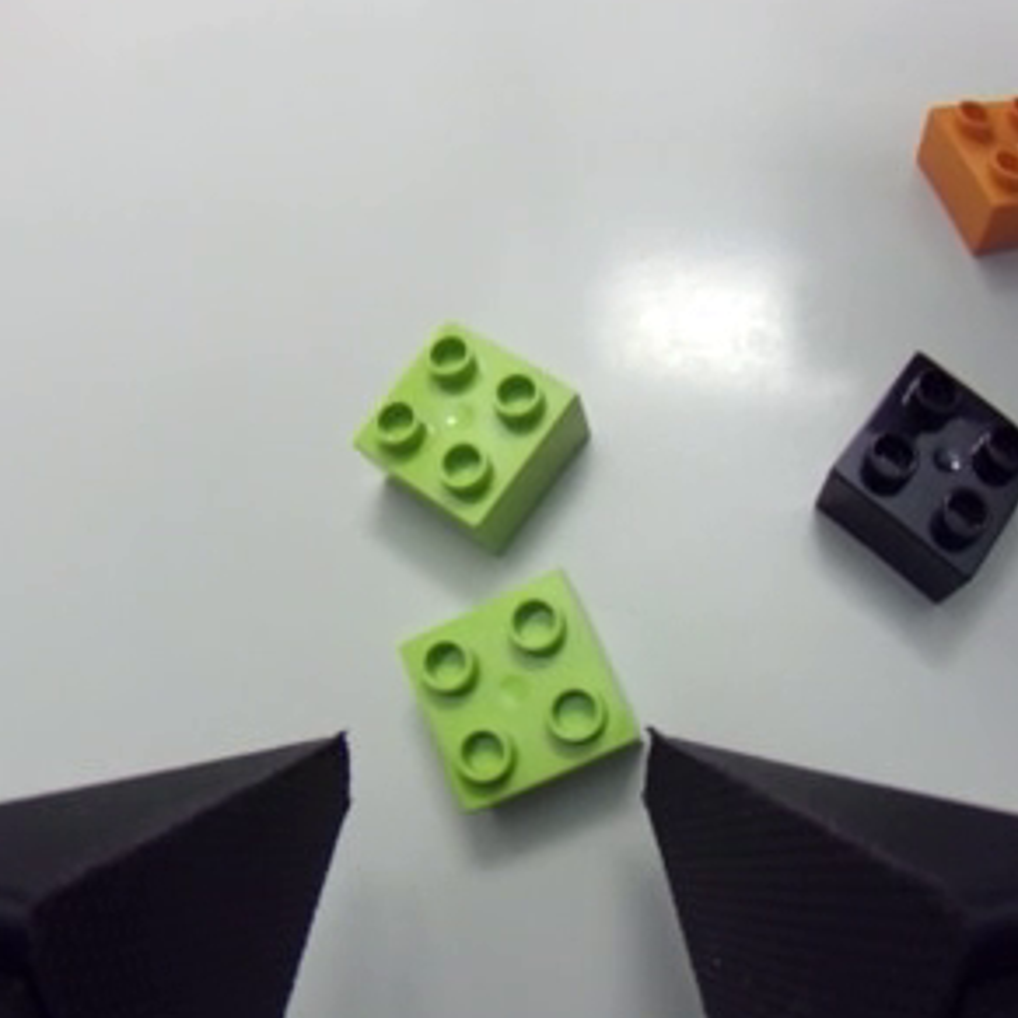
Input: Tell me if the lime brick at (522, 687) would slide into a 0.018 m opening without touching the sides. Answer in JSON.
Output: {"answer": false}
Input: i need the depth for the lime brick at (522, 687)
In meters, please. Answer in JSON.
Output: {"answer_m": 0.128}
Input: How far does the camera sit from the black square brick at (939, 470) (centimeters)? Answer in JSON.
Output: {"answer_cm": 12.3}
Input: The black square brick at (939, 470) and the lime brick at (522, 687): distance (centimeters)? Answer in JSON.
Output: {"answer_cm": 8.2}
